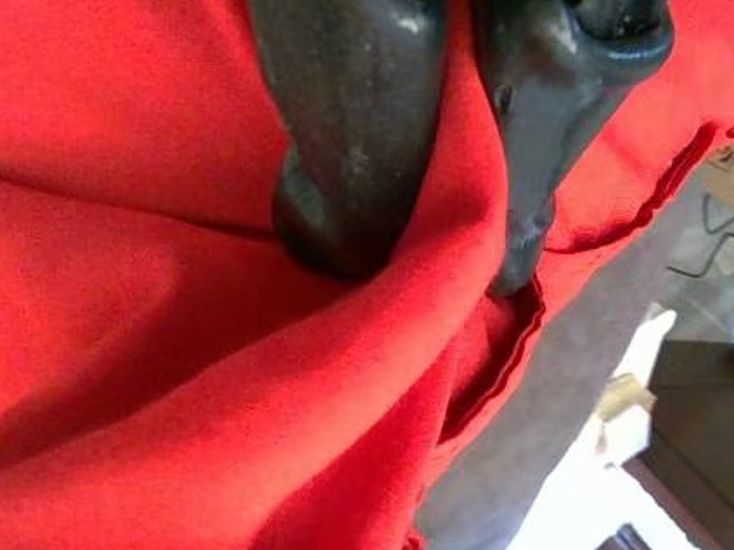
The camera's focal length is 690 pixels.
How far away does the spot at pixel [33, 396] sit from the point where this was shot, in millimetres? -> about 79 millimetres
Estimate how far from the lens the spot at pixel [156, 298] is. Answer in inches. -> about 3.6 inches
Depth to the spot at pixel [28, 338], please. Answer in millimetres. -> about 102 millimetres
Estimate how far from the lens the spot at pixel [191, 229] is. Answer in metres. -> about 0.098 metres
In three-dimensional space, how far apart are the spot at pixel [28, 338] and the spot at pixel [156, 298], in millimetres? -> about 24 millimetres
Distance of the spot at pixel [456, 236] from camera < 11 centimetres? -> yes
